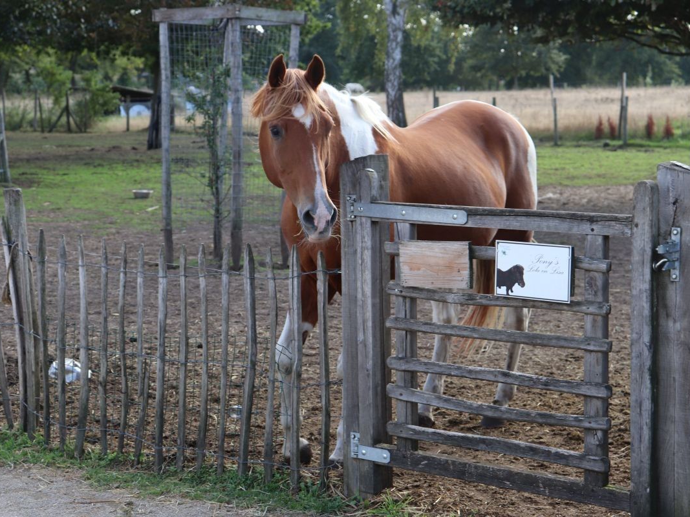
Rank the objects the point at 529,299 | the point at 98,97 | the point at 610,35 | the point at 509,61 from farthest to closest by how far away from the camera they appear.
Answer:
the point at 509,61
the point at 98,97
the point at 610,35
the point at 529,299

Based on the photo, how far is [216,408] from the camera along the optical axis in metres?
5.09

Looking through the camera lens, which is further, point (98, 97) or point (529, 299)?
point (98, 97)

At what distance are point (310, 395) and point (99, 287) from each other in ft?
12.4

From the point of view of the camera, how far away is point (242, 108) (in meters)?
9.04

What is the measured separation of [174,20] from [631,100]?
83.3ft

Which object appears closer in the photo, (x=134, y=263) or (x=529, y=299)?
(x=529, y=299)

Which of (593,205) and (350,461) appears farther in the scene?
(593,205)

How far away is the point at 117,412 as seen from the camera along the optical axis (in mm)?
5065

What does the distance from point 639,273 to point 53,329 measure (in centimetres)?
479

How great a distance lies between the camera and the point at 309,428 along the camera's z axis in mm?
4739

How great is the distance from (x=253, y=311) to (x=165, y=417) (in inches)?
49.4

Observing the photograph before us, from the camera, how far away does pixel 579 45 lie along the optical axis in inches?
2033

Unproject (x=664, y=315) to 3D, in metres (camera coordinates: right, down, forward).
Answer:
(1.17, 0.21, 2.99)

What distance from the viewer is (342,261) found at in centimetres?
370

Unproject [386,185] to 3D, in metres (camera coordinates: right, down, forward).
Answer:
(0.19, -0.33, 3.67)

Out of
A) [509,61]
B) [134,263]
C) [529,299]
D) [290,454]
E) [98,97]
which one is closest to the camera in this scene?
[529,299]

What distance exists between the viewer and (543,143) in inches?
1076

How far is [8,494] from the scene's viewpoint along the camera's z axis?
385cm

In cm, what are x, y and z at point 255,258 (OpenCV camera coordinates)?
(-103, 0, 935)

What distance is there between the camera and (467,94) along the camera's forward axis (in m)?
38.8

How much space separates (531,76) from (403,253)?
54.5 meters

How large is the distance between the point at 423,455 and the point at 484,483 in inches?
11.9
